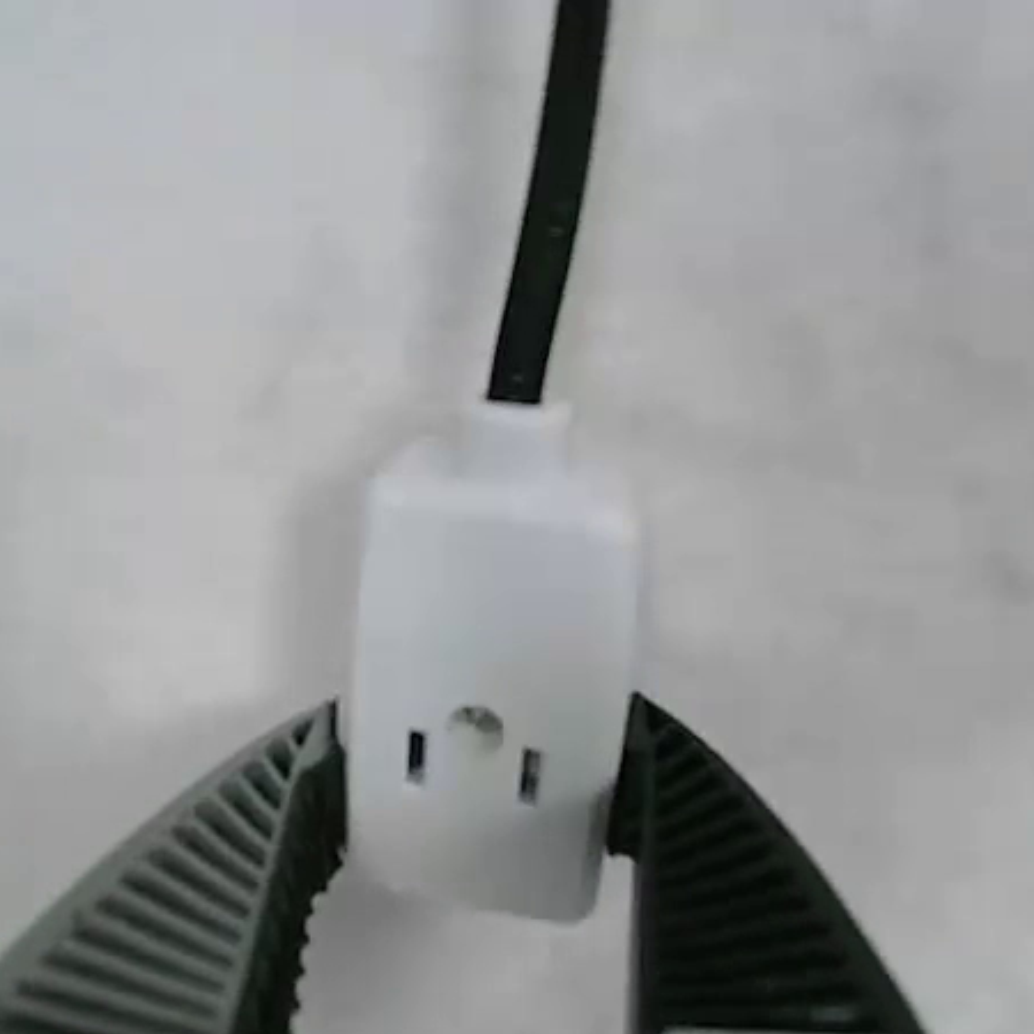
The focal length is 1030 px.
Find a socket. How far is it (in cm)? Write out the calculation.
Location: (481, 669)
Edges: (463, 907), (523, 405)
Span in pixels = √((523 - 463)² + (907 - 405)²) = 506 px
Physical span ≈ 5.6 cm
Depth = focal length × physical span / span in pixels = 1030 × 5.6 / 506 = 11.4 cm
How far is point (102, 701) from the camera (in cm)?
12.9
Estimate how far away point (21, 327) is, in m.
0.111
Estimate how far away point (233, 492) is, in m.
0.118
